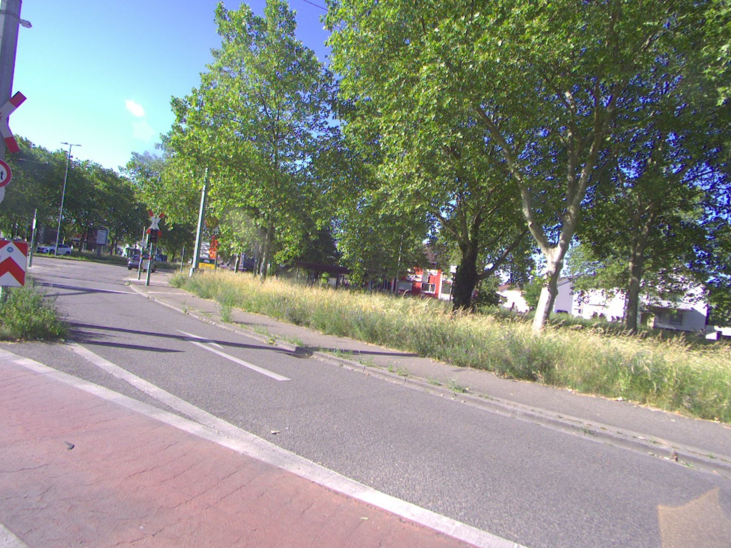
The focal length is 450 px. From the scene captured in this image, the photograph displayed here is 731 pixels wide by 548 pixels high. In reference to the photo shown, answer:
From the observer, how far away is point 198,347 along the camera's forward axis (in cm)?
887

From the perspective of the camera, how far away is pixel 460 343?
10.4m

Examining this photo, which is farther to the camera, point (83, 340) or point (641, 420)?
point (83, 340)

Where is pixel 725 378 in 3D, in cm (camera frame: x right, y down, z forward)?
(612, 172, 790)

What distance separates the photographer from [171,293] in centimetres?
2111

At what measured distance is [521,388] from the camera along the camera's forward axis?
8.40 m

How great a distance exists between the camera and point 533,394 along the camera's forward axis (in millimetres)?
7940

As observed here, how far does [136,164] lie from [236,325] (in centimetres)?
4075

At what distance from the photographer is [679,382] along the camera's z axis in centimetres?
830

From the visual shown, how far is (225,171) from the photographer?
19671 mm

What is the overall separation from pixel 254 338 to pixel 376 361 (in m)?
3.70

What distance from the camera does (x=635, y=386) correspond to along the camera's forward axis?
27.3ft

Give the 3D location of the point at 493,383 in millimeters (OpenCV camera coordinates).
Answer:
(2417, 1996, 8605)

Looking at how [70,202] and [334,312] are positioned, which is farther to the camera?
[70,202]

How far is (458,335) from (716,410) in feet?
15.6

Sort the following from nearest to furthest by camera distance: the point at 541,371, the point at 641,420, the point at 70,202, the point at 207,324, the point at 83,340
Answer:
the point at 641,420, the point at 83,340, the point at 541,371, the point at 207,324, the point at 70,202

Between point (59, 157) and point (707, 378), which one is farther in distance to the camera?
point (59, 157)

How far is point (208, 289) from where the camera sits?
20.3 metres

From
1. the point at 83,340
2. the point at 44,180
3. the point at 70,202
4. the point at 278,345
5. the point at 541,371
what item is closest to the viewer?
the point at 83,340

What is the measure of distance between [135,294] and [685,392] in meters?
19.8

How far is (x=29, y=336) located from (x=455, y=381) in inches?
278

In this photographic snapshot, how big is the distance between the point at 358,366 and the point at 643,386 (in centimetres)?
518

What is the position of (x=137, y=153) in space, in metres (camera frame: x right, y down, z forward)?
(-24.53, -12.43, 47.80)
